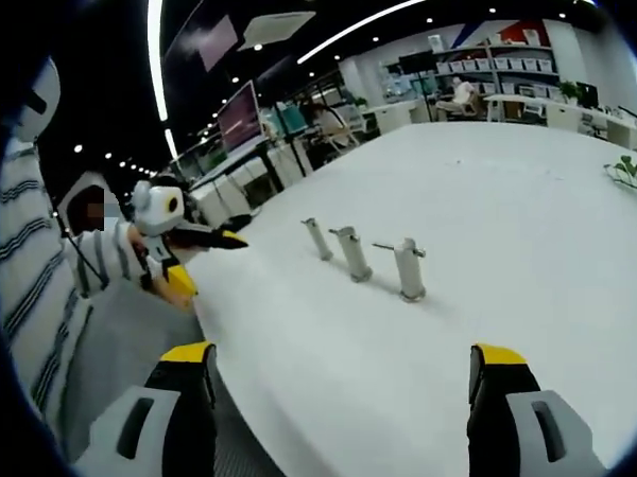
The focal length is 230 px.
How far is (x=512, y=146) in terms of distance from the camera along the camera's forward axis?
0.402 meters

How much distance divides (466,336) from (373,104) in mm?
5822

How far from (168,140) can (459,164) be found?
18.260 ft

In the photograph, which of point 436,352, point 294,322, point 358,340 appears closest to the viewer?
point 436,352

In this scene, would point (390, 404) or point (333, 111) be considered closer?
point (390, 404)

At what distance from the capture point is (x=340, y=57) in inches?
173.09

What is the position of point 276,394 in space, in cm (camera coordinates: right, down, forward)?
(-4.2, 14.5, 17.1)

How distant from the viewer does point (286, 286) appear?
0.993 feet

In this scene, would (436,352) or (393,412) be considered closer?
(393,412)

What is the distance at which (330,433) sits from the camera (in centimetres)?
12.5

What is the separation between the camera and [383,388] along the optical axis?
0.143m

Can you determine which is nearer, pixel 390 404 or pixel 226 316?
pixel 390 404

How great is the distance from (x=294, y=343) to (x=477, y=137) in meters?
0.771

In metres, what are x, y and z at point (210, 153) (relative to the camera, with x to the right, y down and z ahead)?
(-2.502, -1.971, 4.501)

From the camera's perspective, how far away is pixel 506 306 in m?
0.143

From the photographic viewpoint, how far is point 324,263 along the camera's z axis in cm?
31.4

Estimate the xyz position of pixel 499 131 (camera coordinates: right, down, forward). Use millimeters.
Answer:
(630, -395, 538)

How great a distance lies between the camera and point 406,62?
2.644 meters

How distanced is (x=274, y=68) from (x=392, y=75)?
12.456ft

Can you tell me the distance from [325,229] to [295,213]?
0.142 meters

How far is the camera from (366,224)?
0.354m

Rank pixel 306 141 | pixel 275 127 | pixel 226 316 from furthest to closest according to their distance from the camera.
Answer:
pixel 306 141 > pixel 275 127 > pixel 226 316
